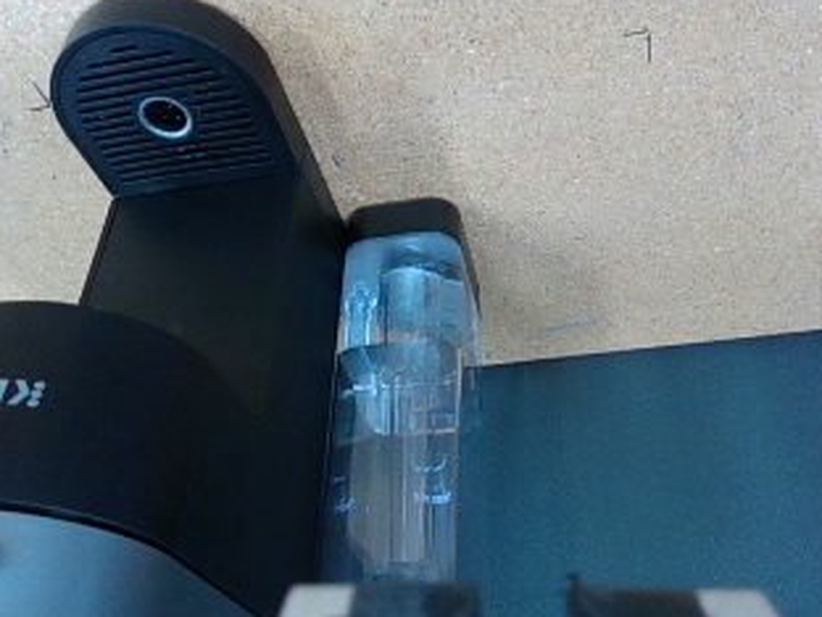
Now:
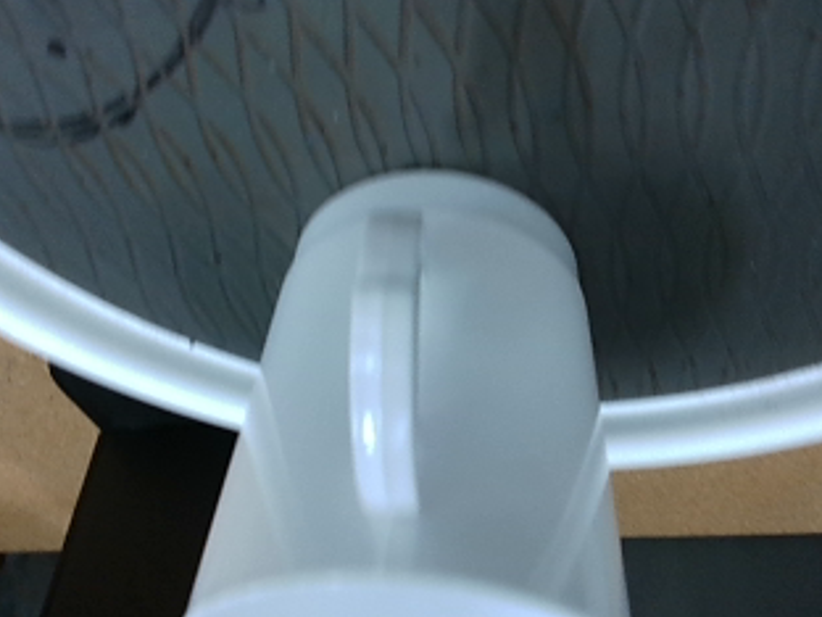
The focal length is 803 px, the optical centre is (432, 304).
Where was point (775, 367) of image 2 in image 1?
out of view
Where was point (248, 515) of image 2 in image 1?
out of view
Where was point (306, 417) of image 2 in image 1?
out of view
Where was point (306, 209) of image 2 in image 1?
out of view
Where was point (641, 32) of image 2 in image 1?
out of view
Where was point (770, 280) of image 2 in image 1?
out of view
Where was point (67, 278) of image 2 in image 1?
out of view
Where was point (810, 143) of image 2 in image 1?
out of view
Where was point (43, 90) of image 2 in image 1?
out of view
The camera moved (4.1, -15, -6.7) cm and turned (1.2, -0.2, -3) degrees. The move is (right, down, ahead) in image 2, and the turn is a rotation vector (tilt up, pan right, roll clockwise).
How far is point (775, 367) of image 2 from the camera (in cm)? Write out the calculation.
Same point in image 1: out of view, so can't triangulate
Estimated depth: about 19.7 cm
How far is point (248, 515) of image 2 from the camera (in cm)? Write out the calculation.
Same point in image 1: out of view, so can't triangulate
Estimated depth: about 11.8 cm
